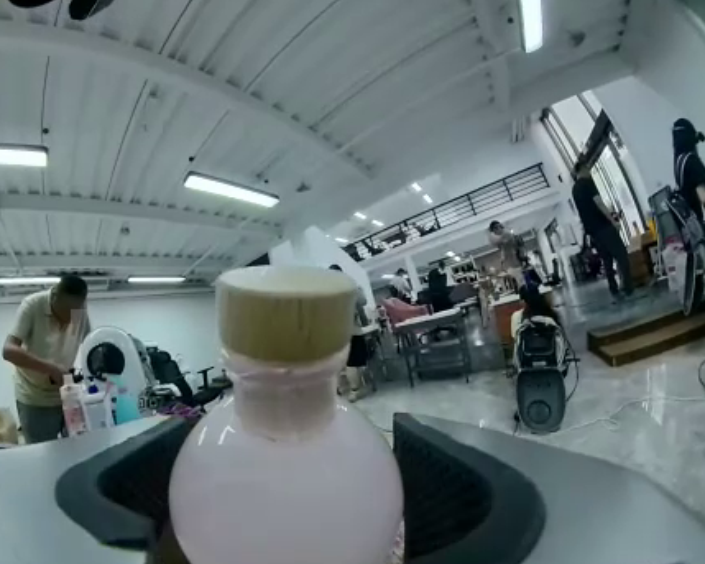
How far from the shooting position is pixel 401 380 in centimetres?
304.5

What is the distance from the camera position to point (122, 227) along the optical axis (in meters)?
2.43

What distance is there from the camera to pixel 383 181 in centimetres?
345.6

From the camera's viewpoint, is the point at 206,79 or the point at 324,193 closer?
the point at 206,79

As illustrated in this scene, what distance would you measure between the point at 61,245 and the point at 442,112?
5.35 metres

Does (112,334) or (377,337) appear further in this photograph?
(377,337)

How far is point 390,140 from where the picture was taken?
282.7cm

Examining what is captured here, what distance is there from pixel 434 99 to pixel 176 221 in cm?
329.9

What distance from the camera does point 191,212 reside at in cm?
279.6

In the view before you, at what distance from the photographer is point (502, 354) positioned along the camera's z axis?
2.59m

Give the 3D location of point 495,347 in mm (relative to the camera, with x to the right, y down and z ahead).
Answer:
(1609, 699, 2651)

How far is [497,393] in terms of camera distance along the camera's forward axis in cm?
201.1

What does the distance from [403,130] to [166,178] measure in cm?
269.7

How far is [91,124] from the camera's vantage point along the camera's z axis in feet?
3.51

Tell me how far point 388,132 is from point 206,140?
1.95 meters

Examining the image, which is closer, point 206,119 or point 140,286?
point 206,119

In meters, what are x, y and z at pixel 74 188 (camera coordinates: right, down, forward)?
(-2.740, -1.048, 1.466)

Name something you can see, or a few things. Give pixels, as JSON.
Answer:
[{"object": "container", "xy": [286, 477]}]
